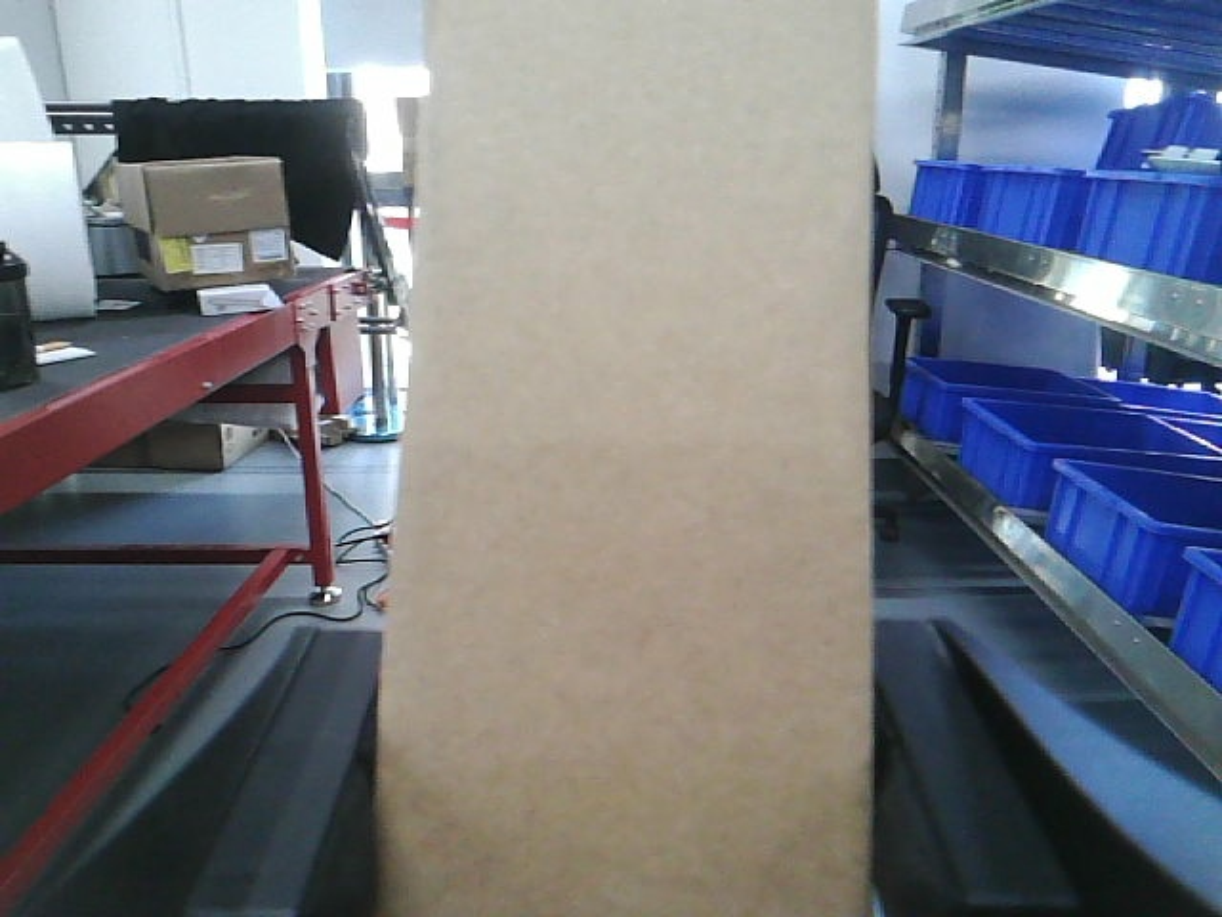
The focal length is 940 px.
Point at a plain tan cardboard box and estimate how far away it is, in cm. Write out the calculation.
Location: (631, 383)
Endpoints: (404, 456), (870, 460)
Apparent size = √((870 - 404)² + (460 - 456)²) = 466 px
Actual size ≈ 4.2 cm
Distance = focal length × actual size / apparent size = 940 × 4.2 / 466 = 8.5 cm
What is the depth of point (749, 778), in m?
0.08
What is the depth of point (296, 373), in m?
2.40
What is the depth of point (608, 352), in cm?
8.6
